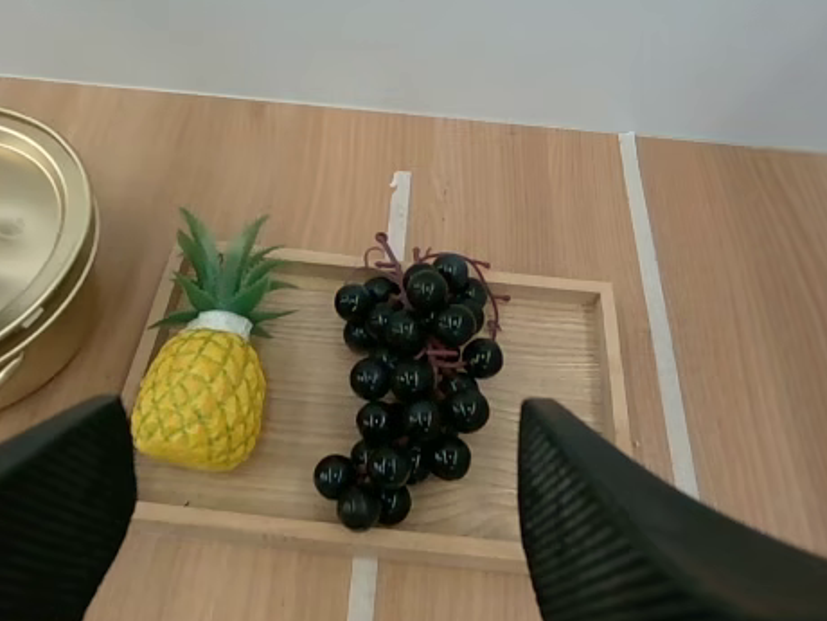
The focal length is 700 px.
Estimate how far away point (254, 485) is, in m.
0.346
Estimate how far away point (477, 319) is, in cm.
36.9
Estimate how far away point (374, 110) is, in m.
0.522
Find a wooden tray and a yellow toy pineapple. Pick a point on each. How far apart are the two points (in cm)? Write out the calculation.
Wooden tray: pixel (561, 326), depth ≈ 41.0 cm
Yellow toy pineapple: pixel (196, 416), depth ≈ 30.9 cm
Gap in the image plane ≈ 18.7 cm
Depth gap = 41.0 - 30.9 = 10.1 cm
Straight-line distance = √(gap in the image plane² + depth gap²) = √(18.7² + 10.1²) = 21.3 cm
